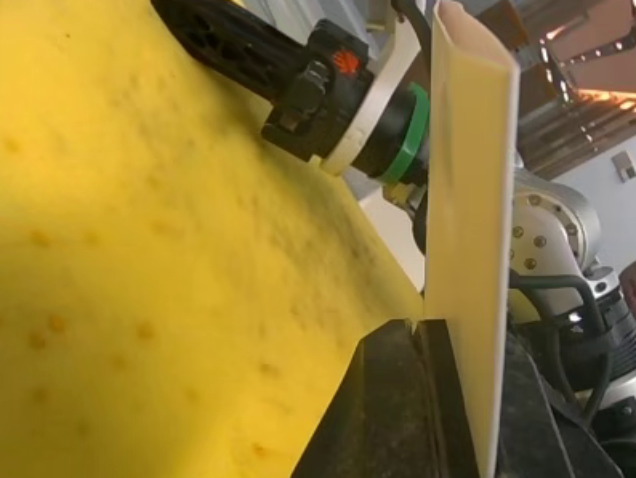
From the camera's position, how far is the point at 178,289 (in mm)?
207

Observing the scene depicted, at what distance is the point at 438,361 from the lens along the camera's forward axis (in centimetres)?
7.3

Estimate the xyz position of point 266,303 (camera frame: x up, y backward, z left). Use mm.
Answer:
(-26, -254, 20)

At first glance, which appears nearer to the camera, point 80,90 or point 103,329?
point 103,329

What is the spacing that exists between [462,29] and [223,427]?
15.0cm

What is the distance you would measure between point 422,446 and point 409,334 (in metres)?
0.02

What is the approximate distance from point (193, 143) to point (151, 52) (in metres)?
0.04

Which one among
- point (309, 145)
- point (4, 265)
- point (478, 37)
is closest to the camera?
point (478, 37)

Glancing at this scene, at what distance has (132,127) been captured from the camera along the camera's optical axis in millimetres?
233

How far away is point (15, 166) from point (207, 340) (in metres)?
0.07

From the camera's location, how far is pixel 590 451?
0.06m

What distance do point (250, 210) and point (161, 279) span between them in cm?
8.3

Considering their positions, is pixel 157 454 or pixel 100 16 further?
pixel 100 16

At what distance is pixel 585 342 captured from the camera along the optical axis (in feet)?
1.04

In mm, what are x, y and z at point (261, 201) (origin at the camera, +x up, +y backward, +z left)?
(16, -293, 25)

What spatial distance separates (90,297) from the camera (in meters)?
0.17

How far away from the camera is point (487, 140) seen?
60mm

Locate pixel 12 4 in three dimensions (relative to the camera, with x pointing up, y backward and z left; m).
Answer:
(0.072, -0.211, 0.094)

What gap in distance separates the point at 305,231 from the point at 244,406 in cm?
12.7

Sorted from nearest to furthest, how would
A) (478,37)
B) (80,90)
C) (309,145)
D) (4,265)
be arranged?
(478,37), (4,265), (80,90), (309,145)

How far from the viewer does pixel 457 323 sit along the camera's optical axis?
7.3 centimetres

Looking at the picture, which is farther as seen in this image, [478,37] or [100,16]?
[100,16]

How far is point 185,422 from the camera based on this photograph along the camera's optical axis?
179mm
